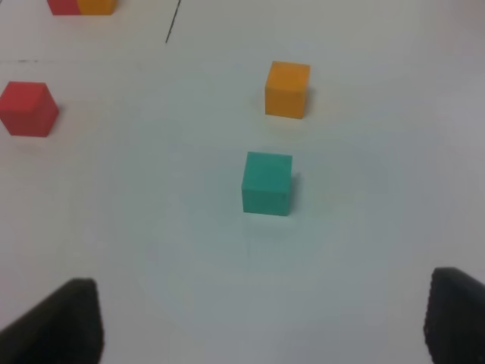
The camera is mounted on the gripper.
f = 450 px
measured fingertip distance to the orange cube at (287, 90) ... 36 cm
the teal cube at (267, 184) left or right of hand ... Right
